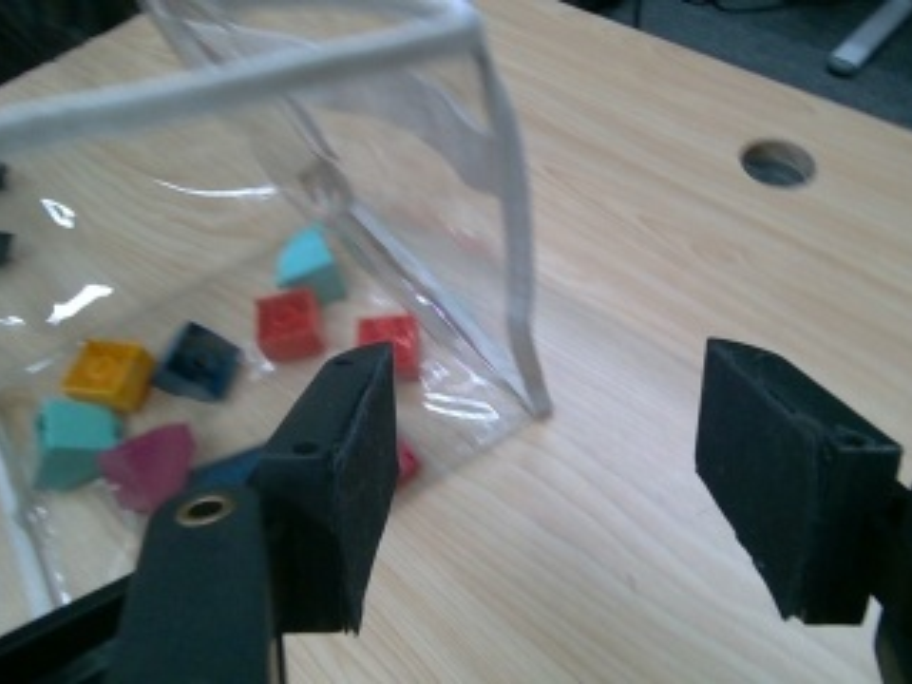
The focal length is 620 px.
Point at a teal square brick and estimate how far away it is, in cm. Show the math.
Location: (78, 426)
Endpoints: (75, 484), (79, 402)
Size in the image = sqrt((79 - 75)^2 + (484 - 402)^2) = 82 px
True size ≈ 4.1 cm
Distance = focal length * true size / size in the image = 620 * 4.1 / 82 = 31.0 cm
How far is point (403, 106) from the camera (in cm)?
22.4
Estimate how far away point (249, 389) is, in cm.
33.6
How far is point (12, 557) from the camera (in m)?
0.291
